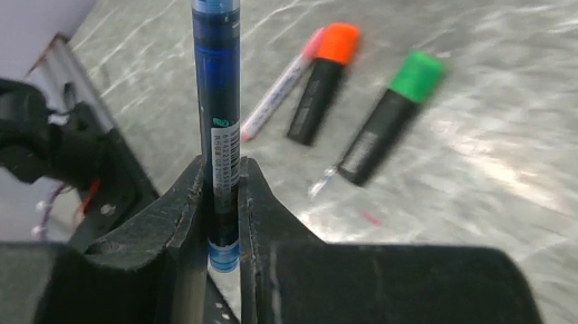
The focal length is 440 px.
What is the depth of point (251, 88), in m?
0.42
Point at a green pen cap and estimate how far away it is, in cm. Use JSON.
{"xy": [416, 79], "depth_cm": 30.7}
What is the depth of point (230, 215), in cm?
9.2
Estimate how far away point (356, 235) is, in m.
0.31
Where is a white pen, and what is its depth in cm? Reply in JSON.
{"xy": [300, 65], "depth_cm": 38.7}
